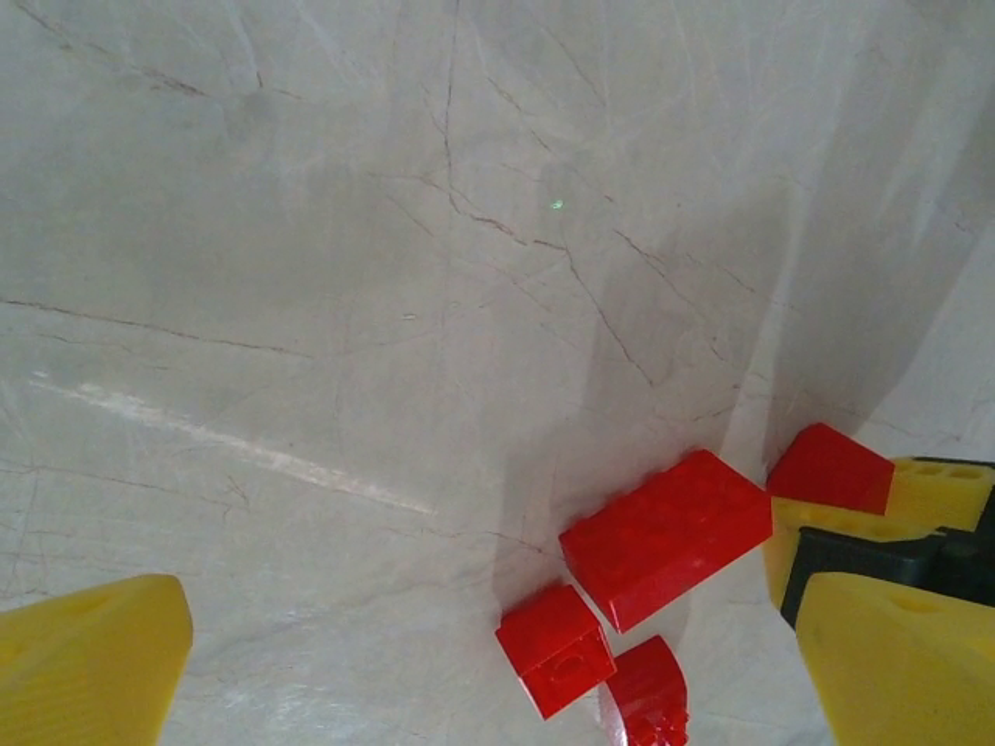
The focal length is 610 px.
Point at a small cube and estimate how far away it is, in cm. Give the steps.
Position in the image: (551, 637)
Opposite edges: (527, 602), (585, 692)
Size in the image = sqrt((585 - 527)^2 + (692 - 602)^2) = 107 px
Actual size: about 3.8 cm
Distance from the camera = focal length * actual size / size in the image = 610 * 3.8 / 107 = 21.7 cm
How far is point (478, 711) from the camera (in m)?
0.232
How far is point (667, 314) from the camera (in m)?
0.187
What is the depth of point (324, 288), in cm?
14.0
